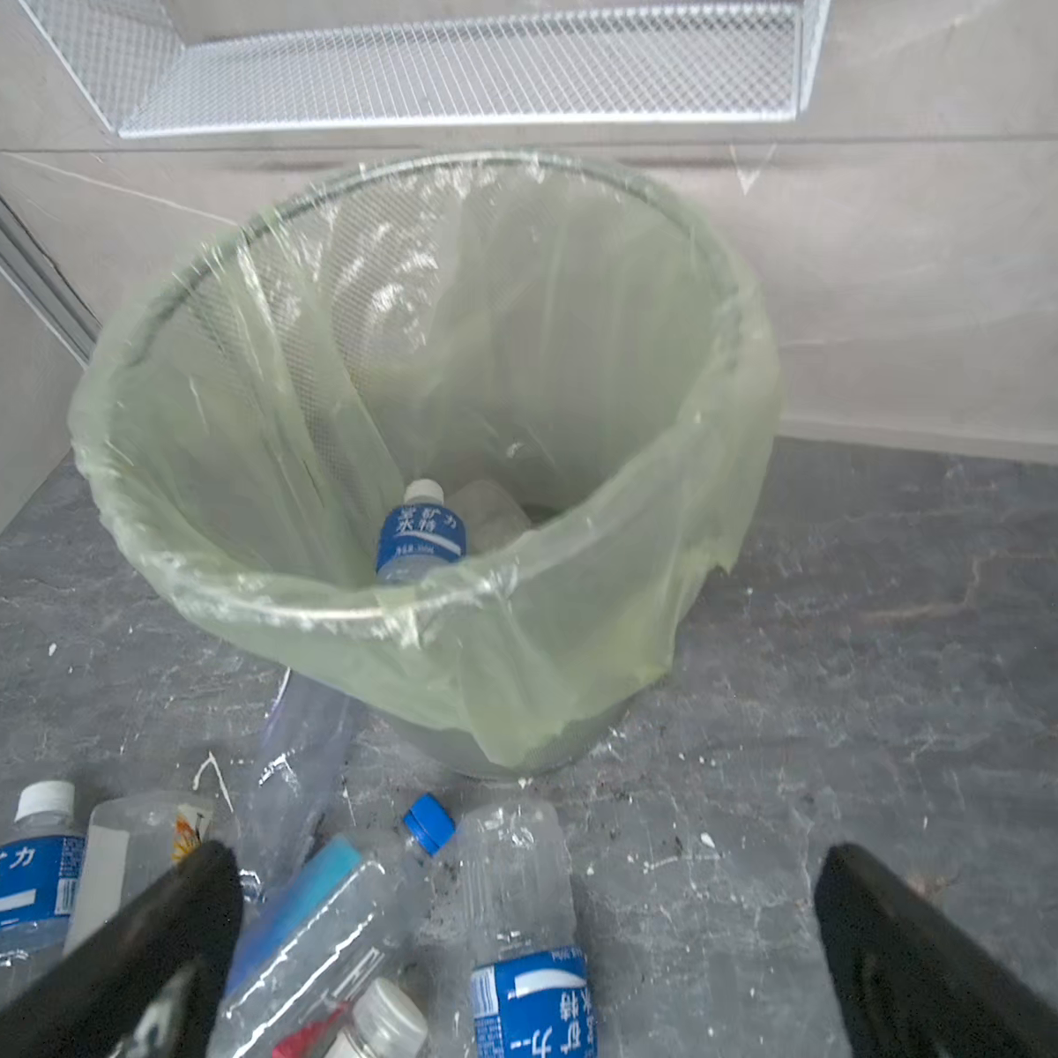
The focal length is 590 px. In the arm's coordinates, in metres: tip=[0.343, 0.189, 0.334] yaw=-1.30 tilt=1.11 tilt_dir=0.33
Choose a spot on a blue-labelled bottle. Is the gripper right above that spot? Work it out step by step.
Blue-labelled bottle: at (422, 541)
Going straight down, the gripper lands at: (586, 961)
Offset right in the picture ≈ -0.070 m
Offset up in the picture ≈ 0.164 m
Picture right, in the arm's axes = (cos(yaw), sin(yaw)) = (cos(-1.30), sin(-1.30)) = (0.267, -0.964)
Picture up, in the arm's axes = (-sin(yaw), cos(yaw)) = (0.964, 0.267)
Move = offset right × picture right + offset up × picture up = -0.070 × (0.267, -0.964) + 0.164 × (0.964, 0.267) = (0.139, 0.111) m
Goal = tip + move = (0.343, 0.189) + (0.139, 0.111) = (0.482, 0.300) m
Distance to move = √(0.139² + 0.111²) = 0.178 m
Lined up (within 0.02 m)? 0.178 ≥ 0.02, so no
